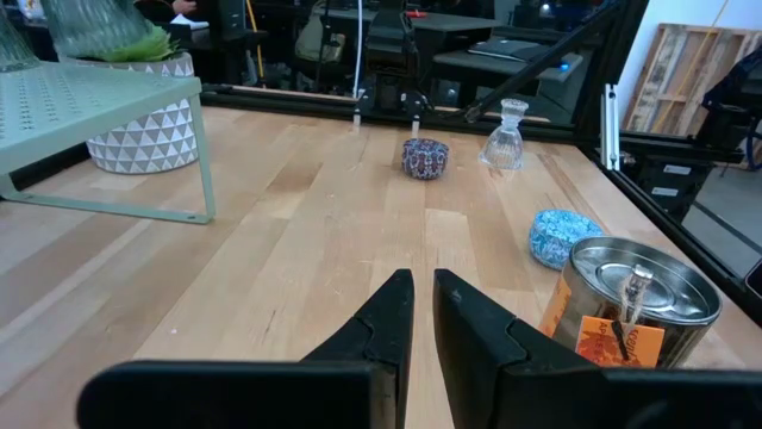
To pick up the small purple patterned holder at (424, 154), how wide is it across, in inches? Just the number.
2
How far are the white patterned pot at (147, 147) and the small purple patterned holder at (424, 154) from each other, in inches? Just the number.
13
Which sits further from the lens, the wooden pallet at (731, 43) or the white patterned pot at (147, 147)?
wooden pallet
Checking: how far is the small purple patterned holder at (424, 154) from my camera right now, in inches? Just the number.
20
